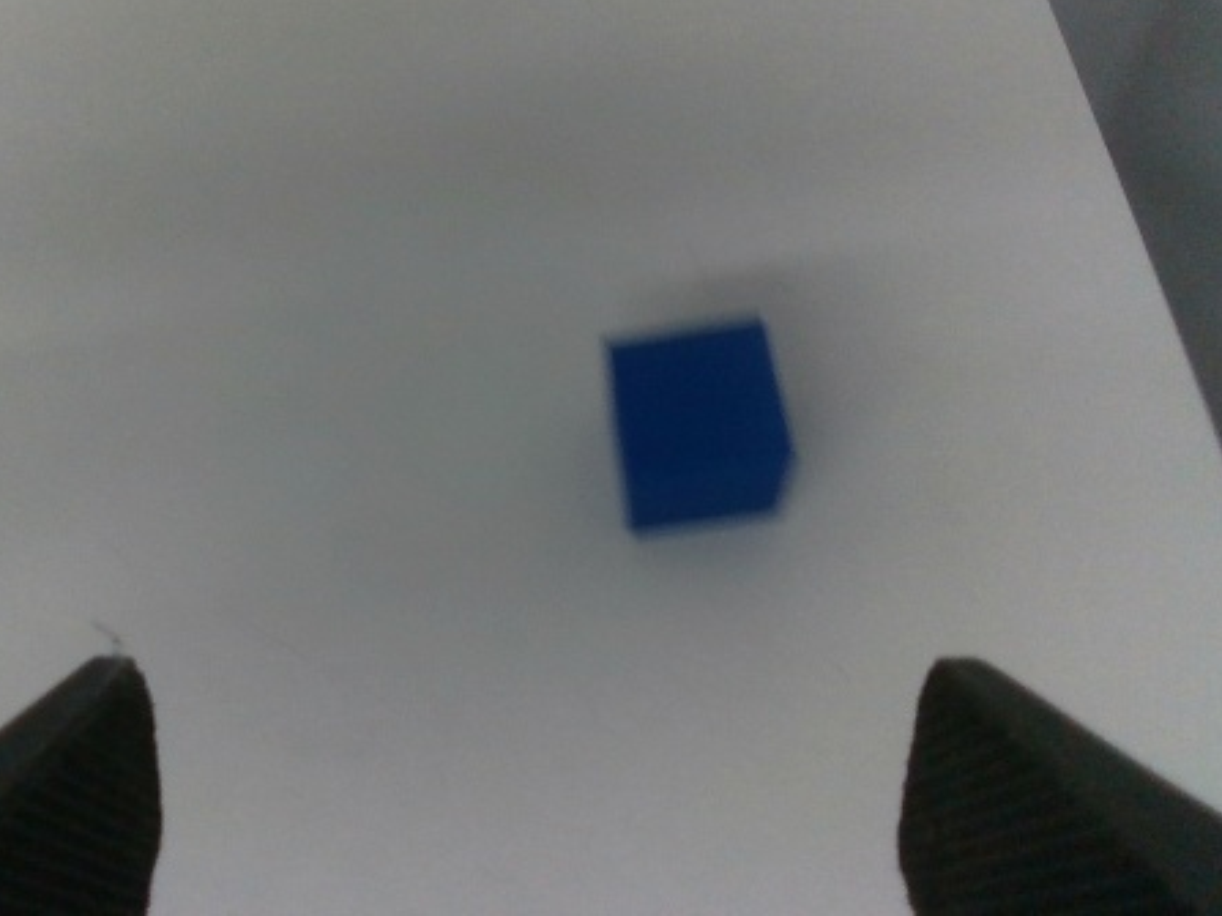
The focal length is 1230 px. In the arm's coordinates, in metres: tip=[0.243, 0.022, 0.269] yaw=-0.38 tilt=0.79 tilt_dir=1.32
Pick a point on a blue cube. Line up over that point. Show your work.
Blue cube: pixel (701, 427)
Where the gripper would land: (609, 912)
Error right in the image: about 0.033 m
Error up in the image: about 0.126 m
Image right, in the arm's axes = (cos(yaw), sin(yaw)) = (cos(-0.38), sin(-0.38)) = (0.929, -0.371)
Image up, in the arm's axes = (-sin(yaw), cos(yaw)) = (0.371, 0.929)
Move = error right * image right + error up * image up = 0.033 * (0.929, -0.371) + 0.126 * (0.371, 0.929) = (0.077, 0.105) m
Target = tip + move = (0.243, 0.022) + (0.077, 0.105) = (0.320, 0.127) m
Distance to move = sqrt(0.077^2 + 0.105^2) = 0.130 m
Lined up before moving (within 0.02 m)? 0.130 >= 0.02, so no
